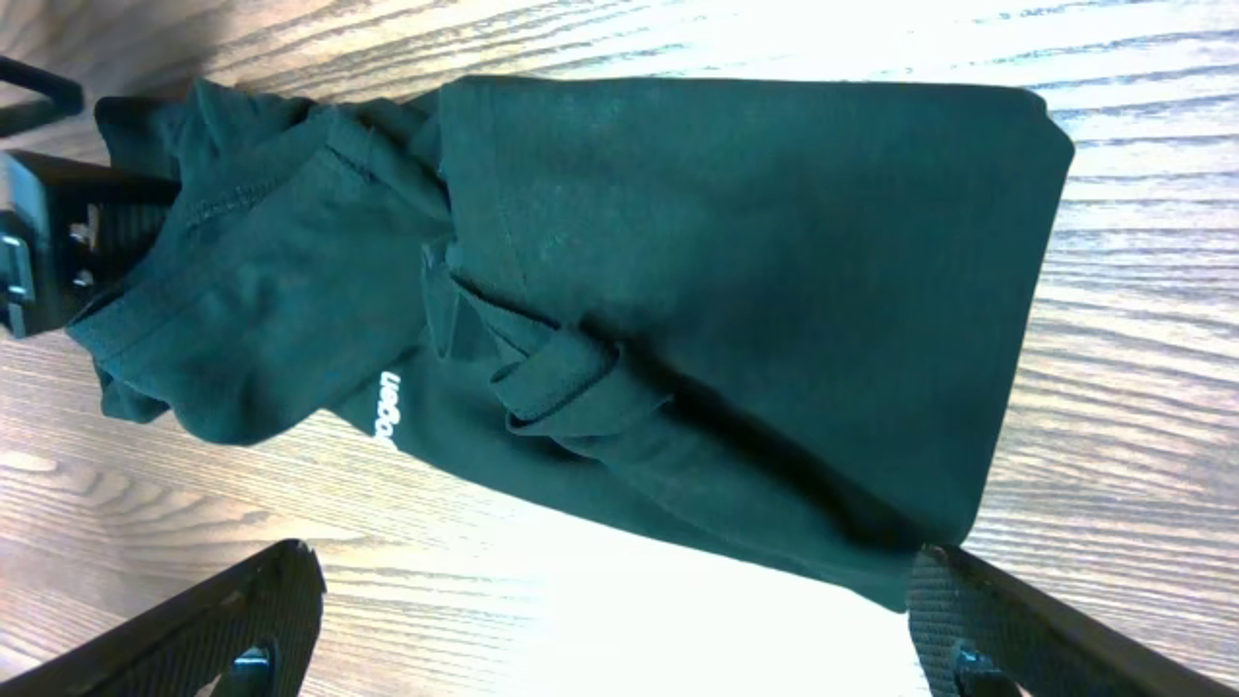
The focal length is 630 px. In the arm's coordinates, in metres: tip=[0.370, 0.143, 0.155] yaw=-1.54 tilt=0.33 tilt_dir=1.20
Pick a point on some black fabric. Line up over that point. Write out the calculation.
Black fabric: at (647, 293)
Spot straight below the gripper: (737, 329)
Offset right in the picture ≈ -0.032 m
Offset up in the picture ≈ 0.012 m
Picture right, in the arm's axes = (cos(yaw), sin(yaw)) = (cos(-1.54), sin(-1.54)) = (0.031, -1.000)
Picture up, in the arm's axes = (-sin(yaw), cos(yaw)) = (1.000, 0.031)
Move = offset right × picture right + offset up × picture up = -0.032 × (0.031, -1.000) + 0.012 × (1.000, 0.031) = (0.011, 0.032) m
New position = tip + move = (0.370, 0.143) + (0.011, 0.032) = (0.381, 0.175) m
Length of the move = √(0.011² + 0.032²) = 0.034 m
Lined up before moving (within 0.02 m)? 0.034 ≥ 0.02, so no
